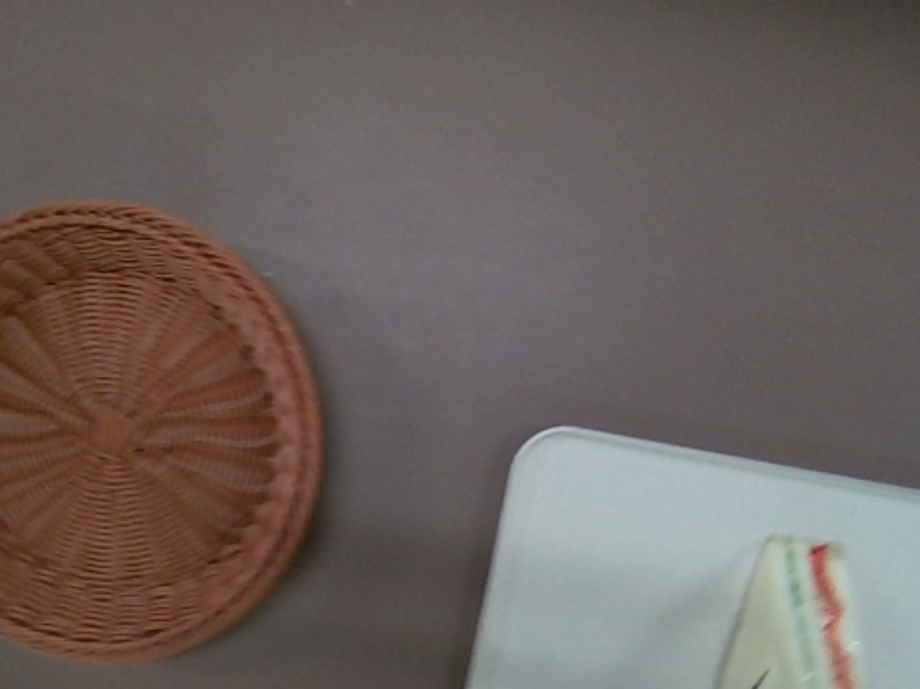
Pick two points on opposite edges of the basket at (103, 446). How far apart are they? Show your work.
Real size ~ 28.8 cm
Edge pixels: (99, 204), (99, 659)
Size in the image = 659 - 204 = 455 px
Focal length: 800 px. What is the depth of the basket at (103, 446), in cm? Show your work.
Distance from the camera = focal length * real size / size in the image = 800 * 28.8 / 455 = 50.6 cm
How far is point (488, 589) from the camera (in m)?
0.548
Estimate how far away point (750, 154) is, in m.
0.509
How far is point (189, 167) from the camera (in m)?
0.533
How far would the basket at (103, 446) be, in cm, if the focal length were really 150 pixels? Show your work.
Distance from the camera = focal length * real size / size in the image = 150 * 28.8 / 455 = 9.5 cm
